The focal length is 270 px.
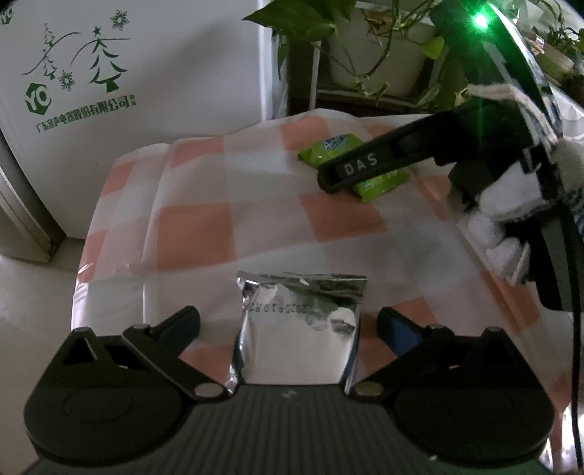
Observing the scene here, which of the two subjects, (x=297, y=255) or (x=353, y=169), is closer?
(x=353, y=169)

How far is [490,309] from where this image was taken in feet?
0.482

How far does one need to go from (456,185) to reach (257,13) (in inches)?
7.42

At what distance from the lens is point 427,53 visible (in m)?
0.220

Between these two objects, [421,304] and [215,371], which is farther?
[421,304]

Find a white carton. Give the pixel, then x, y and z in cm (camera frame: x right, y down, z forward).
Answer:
(110, 91), at (-20.6, -17.5, 22.4)

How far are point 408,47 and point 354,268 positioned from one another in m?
0.462

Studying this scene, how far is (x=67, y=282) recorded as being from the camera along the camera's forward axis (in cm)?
41.7

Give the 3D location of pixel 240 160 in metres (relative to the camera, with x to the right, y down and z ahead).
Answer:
(-0.042, -0.073, 0.225)

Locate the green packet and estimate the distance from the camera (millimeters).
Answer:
[329, 146], 232 millimeters

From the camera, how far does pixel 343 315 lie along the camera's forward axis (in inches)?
4.91

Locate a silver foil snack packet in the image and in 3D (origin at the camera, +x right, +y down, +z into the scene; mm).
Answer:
(299, 329), at (5, 38, 122)

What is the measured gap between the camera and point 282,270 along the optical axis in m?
0.167

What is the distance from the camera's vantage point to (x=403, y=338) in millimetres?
107

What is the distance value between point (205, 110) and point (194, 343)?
233mm

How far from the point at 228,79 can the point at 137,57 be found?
104 millimetres

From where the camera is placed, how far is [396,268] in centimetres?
16.9

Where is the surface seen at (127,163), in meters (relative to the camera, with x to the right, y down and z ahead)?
(-0.178, -0.091, 0.252)

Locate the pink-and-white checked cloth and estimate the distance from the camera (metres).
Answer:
[204, 234], 0.182 metres

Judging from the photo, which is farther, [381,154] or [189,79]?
[189,79]

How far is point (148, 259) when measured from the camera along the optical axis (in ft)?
0.549
